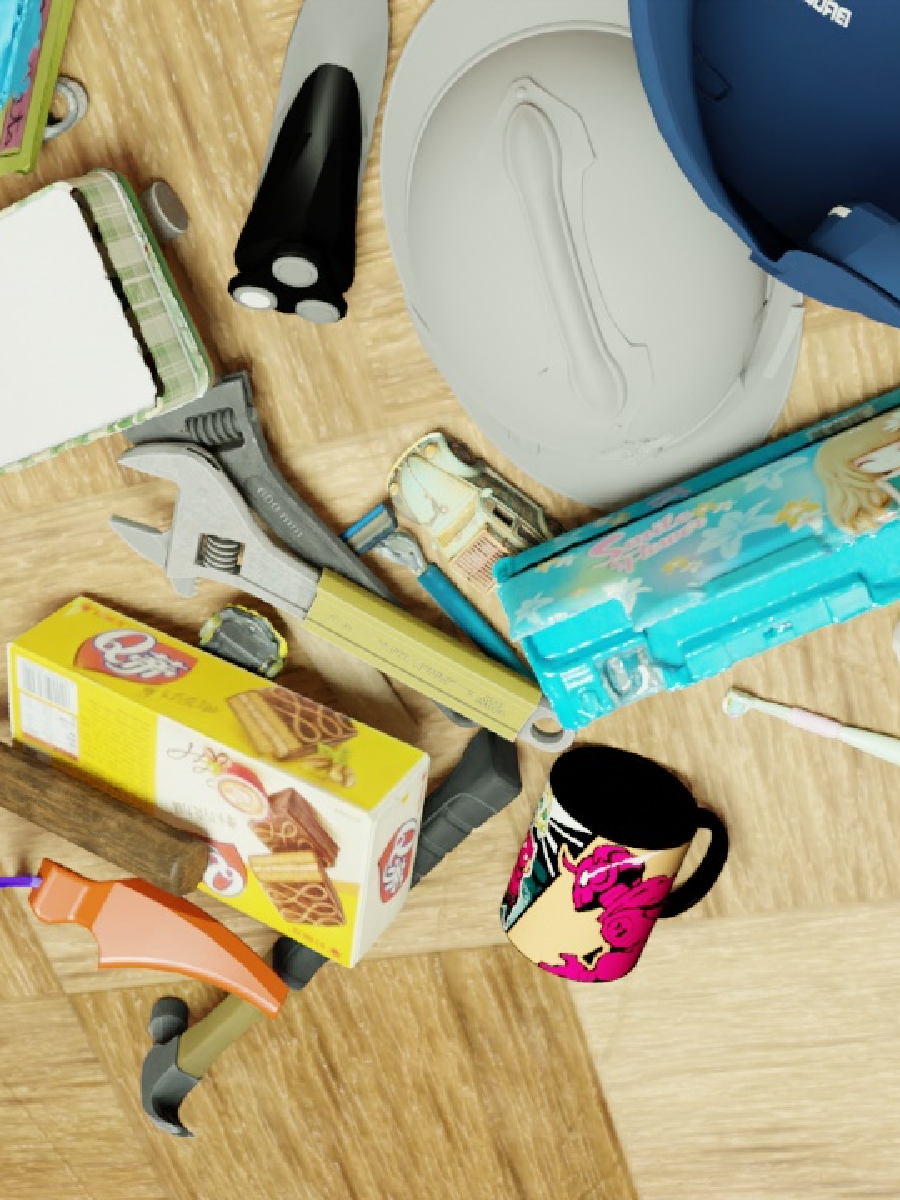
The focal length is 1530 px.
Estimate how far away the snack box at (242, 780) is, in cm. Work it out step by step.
Opposite edges: (6, 669), (410, 874)
Actual size ~ 24.2 cm
Size in the image = sqrt((410 - 6)**2 + (874 - 669)**2) = 453 px
Distance from the camera = focal length * actual size / size in the image = 1530 * 24.2 / 453 = 81.7 cm
